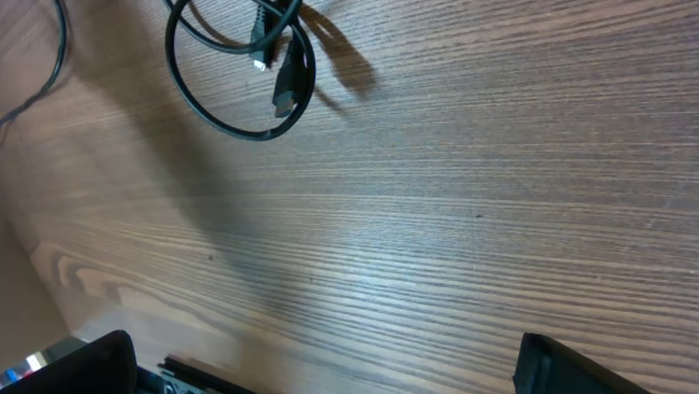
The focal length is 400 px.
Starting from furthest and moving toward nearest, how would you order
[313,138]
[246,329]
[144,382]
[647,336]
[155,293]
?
[144,382], [155,293], [246,329], [313,138], [647,336]

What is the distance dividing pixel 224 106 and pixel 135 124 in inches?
5.34

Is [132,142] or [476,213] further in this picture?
[132,142]

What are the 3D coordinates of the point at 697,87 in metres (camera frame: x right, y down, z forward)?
(0.146, -0.046, 0.176)

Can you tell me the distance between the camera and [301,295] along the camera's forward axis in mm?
368

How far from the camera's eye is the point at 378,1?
0.228m

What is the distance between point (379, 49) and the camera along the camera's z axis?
0.239m

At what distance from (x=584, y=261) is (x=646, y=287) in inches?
1.21

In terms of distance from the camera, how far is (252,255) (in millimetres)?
381

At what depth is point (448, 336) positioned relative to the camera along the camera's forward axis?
29.9 cm

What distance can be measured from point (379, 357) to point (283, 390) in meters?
0.173

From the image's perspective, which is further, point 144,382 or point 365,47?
point 144,382

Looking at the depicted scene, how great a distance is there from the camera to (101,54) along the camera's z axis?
0.378 metres

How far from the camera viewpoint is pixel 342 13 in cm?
24.1

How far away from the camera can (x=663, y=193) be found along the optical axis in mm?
196

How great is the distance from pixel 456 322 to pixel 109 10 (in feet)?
1.276

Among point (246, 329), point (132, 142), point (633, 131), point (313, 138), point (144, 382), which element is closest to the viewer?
point (633, 131)

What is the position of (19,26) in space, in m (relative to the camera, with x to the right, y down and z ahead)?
(-0.371, -0.191, 0.436)

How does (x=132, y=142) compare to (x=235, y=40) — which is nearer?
(x=235, y=40)

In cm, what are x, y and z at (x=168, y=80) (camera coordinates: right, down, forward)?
(-15.7, -10.1, 34.4)

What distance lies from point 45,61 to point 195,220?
257 millimetres

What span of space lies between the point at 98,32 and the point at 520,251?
1.328 feet

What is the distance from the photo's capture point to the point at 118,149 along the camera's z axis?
43.1 centimetres
